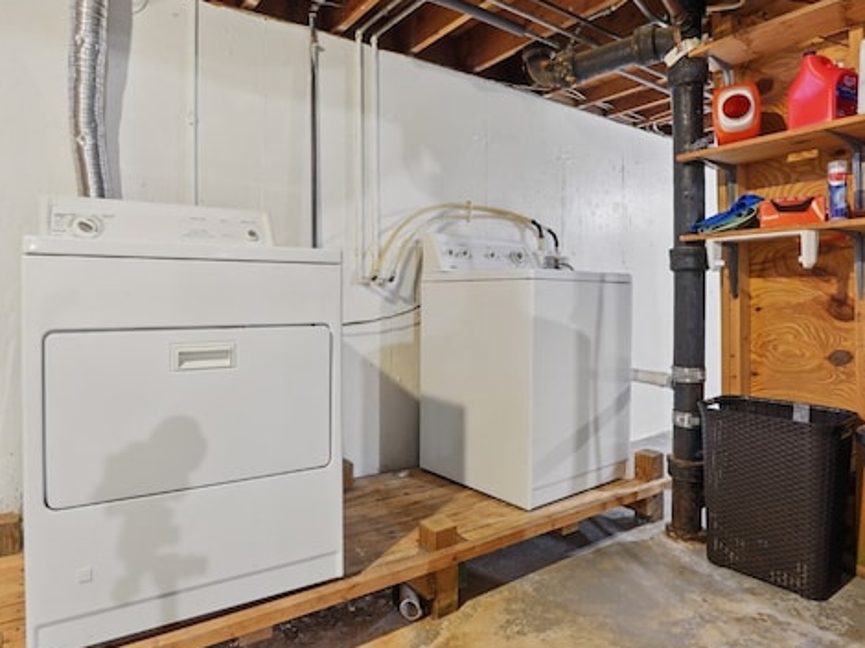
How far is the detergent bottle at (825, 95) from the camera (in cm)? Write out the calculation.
Edges: (814, 52), (814, 125)
Actual size ≈ 25.5 cm
Size in the image = 125 - 52 = 73 px
Focal length ≈ 550 px
Distance = focal length · actual size / size in the image = 550 · 25.5 / 73 = 192.1 cm
